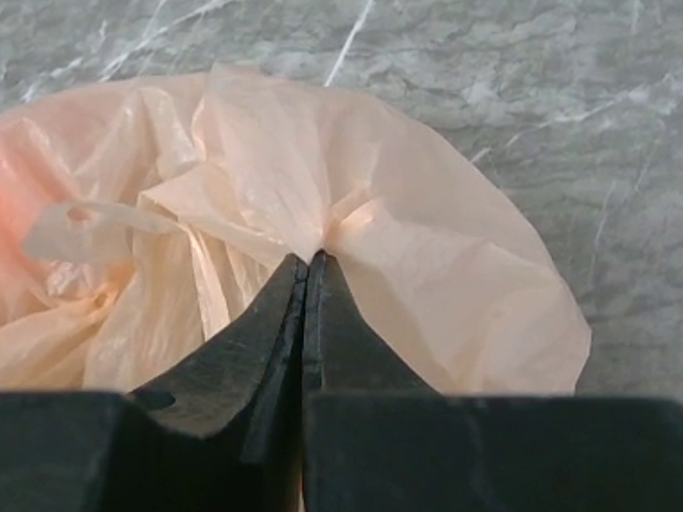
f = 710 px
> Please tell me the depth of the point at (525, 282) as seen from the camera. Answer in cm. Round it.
20 cm
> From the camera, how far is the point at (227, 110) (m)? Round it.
0.21 m
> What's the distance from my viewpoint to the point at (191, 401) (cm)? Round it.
8 cm
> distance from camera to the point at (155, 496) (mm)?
42 mm
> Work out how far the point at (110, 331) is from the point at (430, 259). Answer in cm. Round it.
11 cm
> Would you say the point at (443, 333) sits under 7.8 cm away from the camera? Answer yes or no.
no
